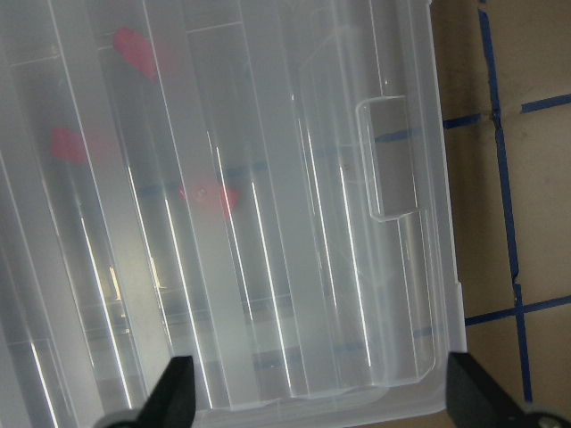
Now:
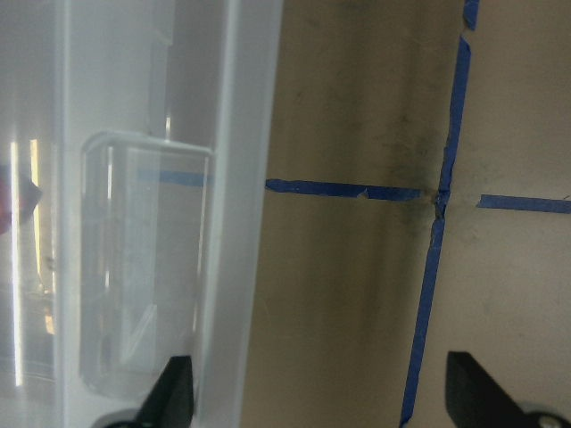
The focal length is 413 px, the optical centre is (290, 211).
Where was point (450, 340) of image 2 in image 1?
[529, 209]
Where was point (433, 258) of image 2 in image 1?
[501, 156]
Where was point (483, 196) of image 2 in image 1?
[522, 105]
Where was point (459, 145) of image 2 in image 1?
[497, 77]
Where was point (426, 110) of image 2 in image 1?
[470, 60]
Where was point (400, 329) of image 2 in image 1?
[493, 211]
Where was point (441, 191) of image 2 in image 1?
[494, 110]
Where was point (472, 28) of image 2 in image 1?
[484, 2]
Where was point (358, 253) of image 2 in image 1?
[451, 167]
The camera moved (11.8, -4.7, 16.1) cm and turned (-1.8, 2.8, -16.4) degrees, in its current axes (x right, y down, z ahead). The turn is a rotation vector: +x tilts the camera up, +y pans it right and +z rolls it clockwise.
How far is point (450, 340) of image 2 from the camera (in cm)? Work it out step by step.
Same point in image 1: (529, 209)
Lens distortion: small
With the camera's turn undone = (529, 209) rotated by (1.8, -2.8, 16.4) degrees = (496, 259)
Disparity in y = 259 - 340 = -81 px
Pixels from centre = 259 - 211 = 48 px
Depth = (focal length * move down - pixels from centre * move ahead) / disparity = (413 * (-4.7) - 48 * 16.1) / (-81) = (-1941.1 - 772.8) / (-81) = -2713.9 / (-81) = 33.5 cm
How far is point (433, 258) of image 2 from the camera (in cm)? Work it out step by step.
Same point in image 1: (501, 156)
Lens distortion: small
With the camera's turn undone = (501, 156) rotated by (1.8, -2.8, 16.4) degrees = (485, 202)
Disparity in y = 202 - 258 = -56 px
Pixels from centre = 202 - 211 = -9 px
Depth = (focal length * move down - pixels from centre * move ahead) / disparity = (413 * (-4.7) - (-9) * 16.1) / (-56) = (-1941.1 - (-144.9)) / (-56) = -1796.2 / (-56) = 32.1 cm
